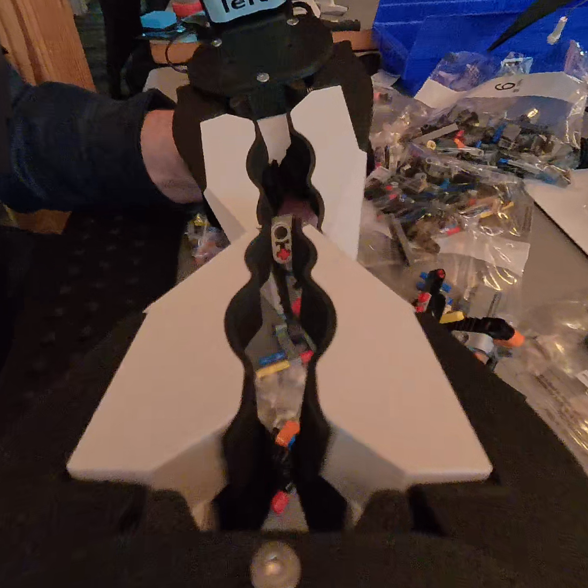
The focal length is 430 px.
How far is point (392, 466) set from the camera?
6.7 cm

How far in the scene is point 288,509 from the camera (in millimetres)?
219

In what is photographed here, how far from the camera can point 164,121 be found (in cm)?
30.9

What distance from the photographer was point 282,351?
283mm

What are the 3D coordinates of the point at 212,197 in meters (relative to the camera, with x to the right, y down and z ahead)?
(-0.034, -0.041, 0.174)

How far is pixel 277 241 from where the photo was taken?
14.1cm

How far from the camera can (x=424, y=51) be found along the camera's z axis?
1.774 feet

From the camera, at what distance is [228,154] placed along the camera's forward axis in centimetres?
18.1

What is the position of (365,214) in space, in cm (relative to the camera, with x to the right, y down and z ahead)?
(6.1, -7.2, 37.5)

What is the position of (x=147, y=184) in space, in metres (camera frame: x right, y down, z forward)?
(-0.118, -0.089, 0.335)

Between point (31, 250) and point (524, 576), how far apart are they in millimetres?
554

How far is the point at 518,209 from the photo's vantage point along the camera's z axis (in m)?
0.384

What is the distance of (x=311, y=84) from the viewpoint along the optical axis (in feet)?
0.659
